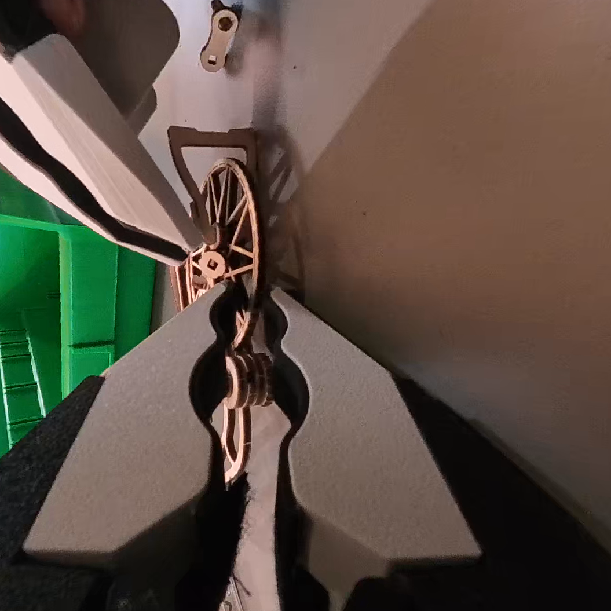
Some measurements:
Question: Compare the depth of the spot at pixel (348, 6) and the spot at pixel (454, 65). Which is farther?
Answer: The spot at pixel (348, 6).

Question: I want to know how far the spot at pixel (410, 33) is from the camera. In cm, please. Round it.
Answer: 11 centimetres or so.

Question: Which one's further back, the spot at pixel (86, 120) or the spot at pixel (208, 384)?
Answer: I think the spot at pixel (86, 120).

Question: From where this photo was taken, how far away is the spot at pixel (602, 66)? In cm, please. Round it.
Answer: 8 centimetres from the camera.

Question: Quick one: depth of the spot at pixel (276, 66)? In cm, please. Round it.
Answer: Its depth is about 15 centimetres.

